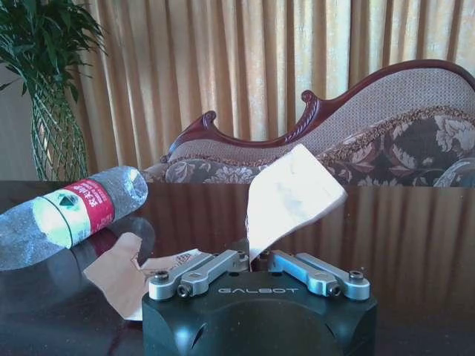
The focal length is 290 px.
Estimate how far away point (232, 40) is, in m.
2.056
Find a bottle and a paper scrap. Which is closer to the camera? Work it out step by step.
Bottle: at (53, 222), depth ≈ 28.7 cm
Paper scrap: at (116, 272), depth ≈ 25.7 cm
Compare the depths: 25.7 < 28.7
Closer: paper scrap
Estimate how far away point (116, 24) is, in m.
2.228
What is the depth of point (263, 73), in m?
2.058
